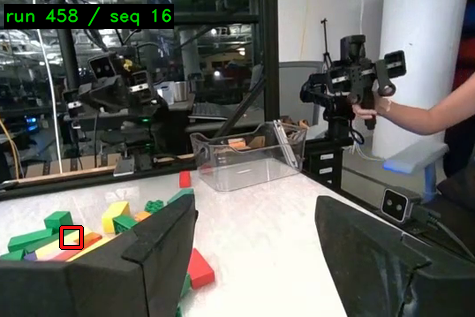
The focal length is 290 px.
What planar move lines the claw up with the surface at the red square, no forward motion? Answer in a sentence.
To aim the arm at the surface at the red square, jog it 23.9 centimetres left and 19.6 centimetres down.
